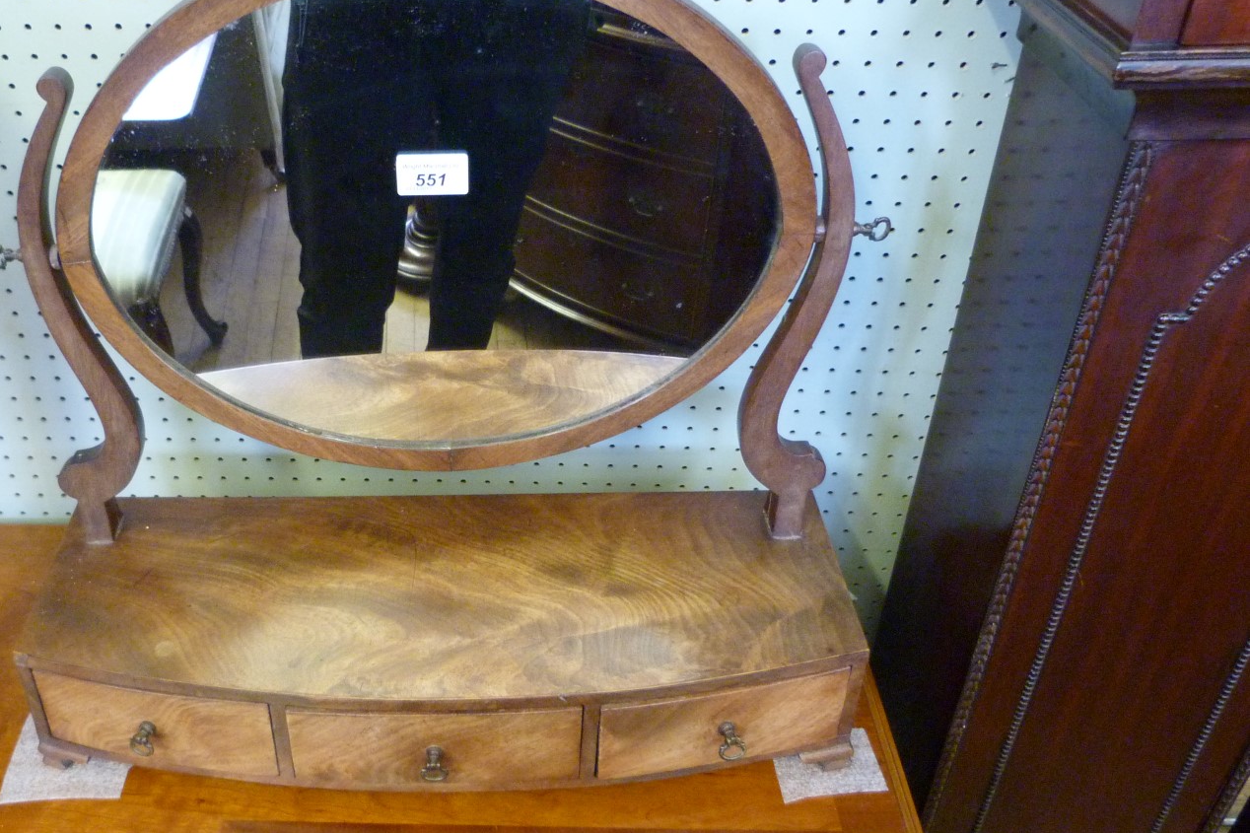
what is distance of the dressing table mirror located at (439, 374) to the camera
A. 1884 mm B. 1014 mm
B.

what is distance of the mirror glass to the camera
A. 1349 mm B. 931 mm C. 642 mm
B.

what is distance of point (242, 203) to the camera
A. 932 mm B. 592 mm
A.

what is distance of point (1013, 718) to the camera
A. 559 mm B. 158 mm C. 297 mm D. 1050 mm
D.

